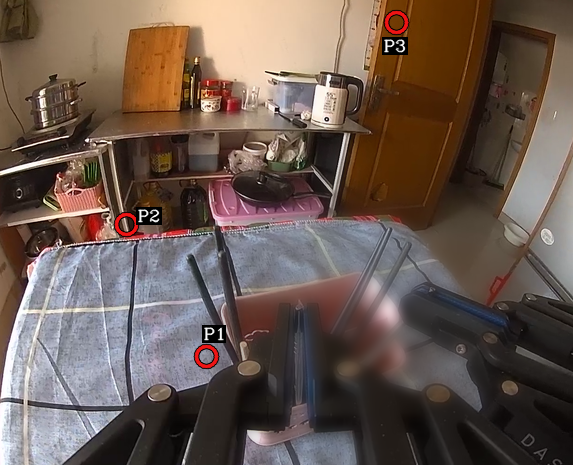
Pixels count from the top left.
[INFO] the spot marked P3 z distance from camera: 40.1 in
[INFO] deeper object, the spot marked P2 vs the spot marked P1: the spot marked P2
